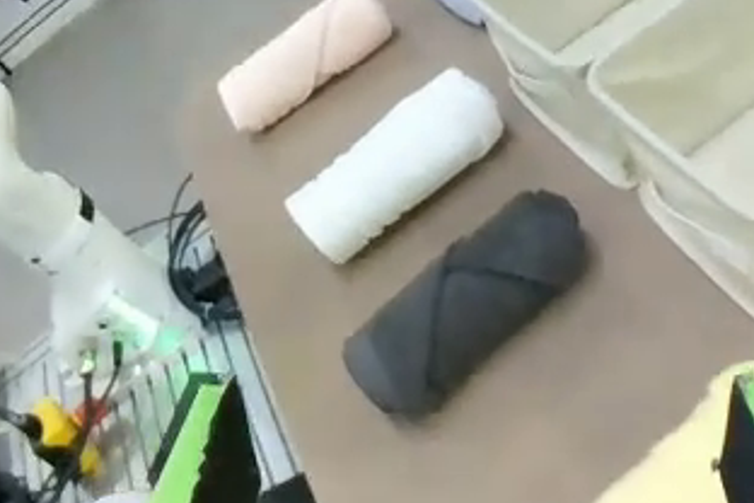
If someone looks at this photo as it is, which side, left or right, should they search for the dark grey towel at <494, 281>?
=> right
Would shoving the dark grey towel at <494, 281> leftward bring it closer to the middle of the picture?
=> yes
